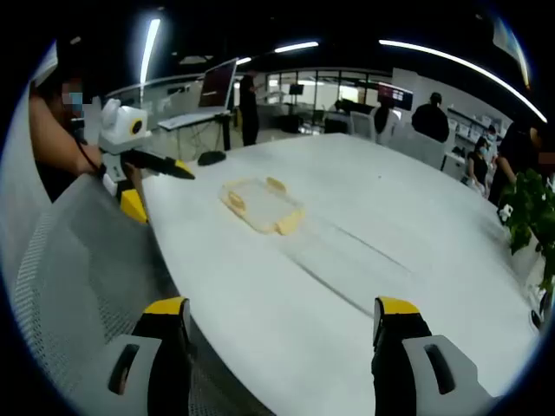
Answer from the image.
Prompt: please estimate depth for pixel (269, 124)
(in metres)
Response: 4.565 m

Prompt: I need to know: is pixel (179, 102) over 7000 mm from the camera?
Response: No

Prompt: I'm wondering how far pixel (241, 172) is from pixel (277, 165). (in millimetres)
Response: 113 mm

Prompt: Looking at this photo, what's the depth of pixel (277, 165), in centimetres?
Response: 54.2 cm

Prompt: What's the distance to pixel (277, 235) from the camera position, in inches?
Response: 11.6 in

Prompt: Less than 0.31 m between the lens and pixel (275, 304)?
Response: Yes

